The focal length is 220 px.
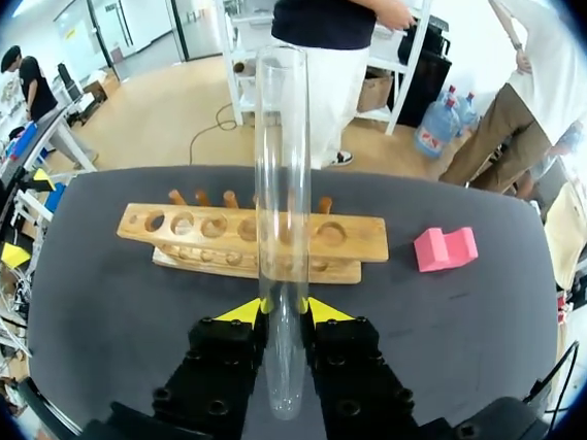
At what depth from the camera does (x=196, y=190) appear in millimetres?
279

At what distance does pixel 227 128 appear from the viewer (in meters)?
1.47

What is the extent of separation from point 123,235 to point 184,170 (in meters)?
0.16

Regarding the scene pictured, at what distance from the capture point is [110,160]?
1388 mm

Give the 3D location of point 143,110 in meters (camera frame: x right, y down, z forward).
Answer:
(-1.590, -1.174, 1.706)

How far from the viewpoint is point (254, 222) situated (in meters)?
0.17

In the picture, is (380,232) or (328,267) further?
(328,267)

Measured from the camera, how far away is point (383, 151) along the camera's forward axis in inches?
53.65

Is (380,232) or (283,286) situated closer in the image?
(283,286)

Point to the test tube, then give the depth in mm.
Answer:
(282, 188), 86 mm

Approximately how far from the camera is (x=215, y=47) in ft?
7.15

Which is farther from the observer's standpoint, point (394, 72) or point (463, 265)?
point (394, 72)

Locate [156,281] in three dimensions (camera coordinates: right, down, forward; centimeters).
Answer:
(-16.5, 7.4, 21.8)

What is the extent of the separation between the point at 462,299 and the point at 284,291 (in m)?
0.27

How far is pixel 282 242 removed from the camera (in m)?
0.09

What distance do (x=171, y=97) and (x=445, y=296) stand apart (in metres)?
2.56

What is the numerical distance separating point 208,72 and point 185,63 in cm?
84.0

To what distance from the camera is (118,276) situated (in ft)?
0.70
